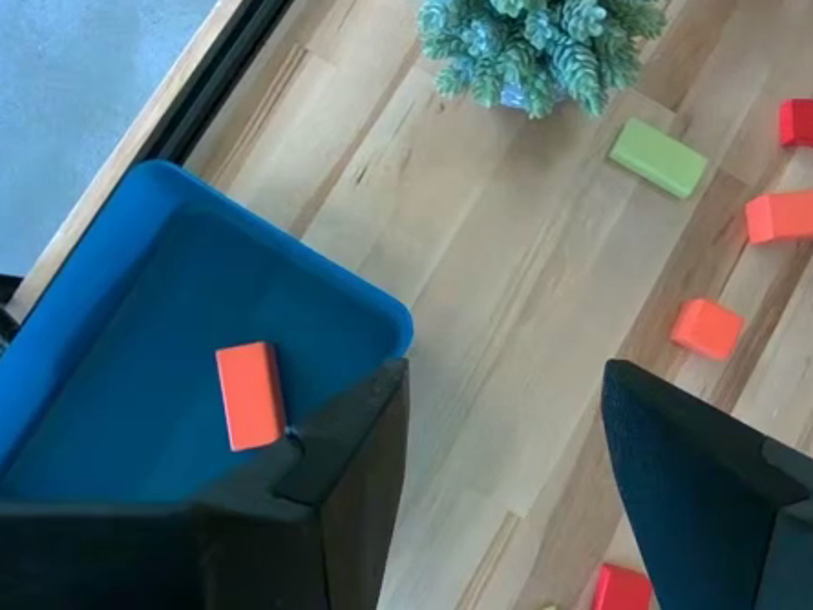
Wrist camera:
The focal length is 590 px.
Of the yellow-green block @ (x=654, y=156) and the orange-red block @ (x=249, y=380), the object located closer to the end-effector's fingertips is the orange-red block.
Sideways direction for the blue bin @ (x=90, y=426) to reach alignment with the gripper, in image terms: right.
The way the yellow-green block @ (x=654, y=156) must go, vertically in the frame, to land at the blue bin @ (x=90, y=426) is down.
